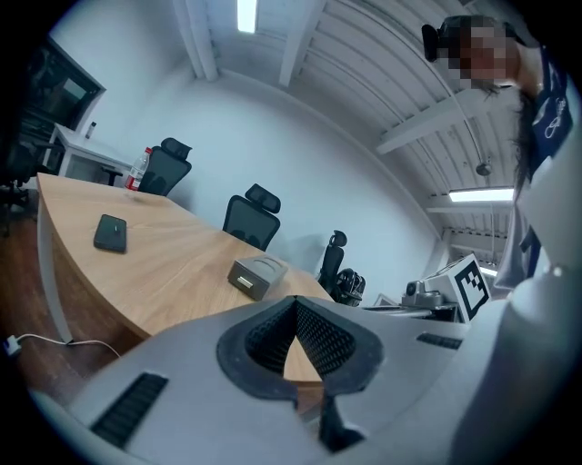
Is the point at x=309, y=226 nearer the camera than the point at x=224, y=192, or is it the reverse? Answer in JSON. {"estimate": "point at x=224, y=192"}
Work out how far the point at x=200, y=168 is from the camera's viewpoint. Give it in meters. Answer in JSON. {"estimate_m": 1.44}
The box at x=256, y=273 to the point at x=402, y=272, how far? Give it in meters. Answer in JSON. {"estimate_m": 3.20}
